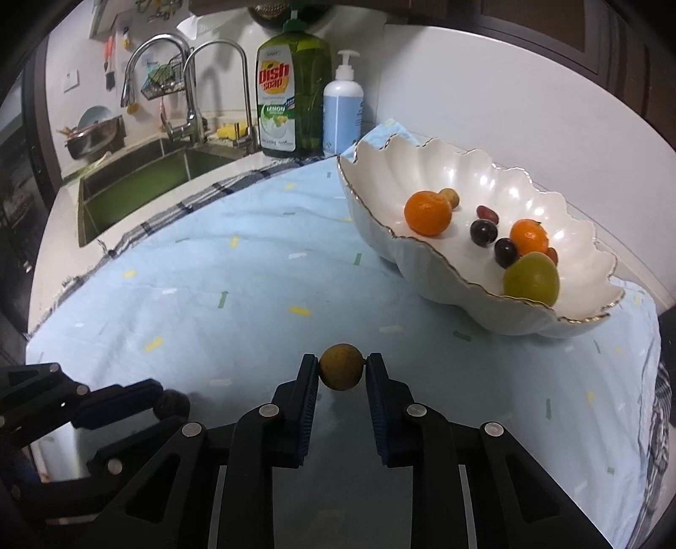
> Is the yellow-brown fruit located at 341,366 less than 0.054 metres from the camera? True or false? Don't guess: give "null" if it isn't shown.
False
> How much farther than the spot at pixel 295,437 is the spot at pixel 178,337 from the camera, in m? Number only.
0.083
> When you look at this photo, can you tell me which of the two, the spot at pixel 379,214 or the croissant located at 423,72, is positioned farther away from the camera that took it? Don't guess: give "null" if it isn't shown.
null
> Please determine how far apart the spot at pixel 514,207 and the spot at pixel 538,446 are. Give it in m. Number only.
0.271
> The spot at pixel 507,96 vs the scalloped bowl located at 431,275: is the first one farther from the camera? True or false? Don't guess: give "null" if it isn't shown.
True
